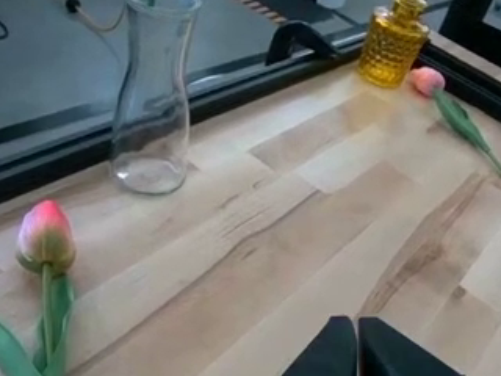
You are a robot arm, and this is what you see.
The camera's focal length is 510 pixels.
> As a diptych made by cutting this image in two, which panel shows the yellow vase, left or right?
Right
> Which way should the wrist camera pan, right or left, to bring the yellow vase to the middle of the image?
Right
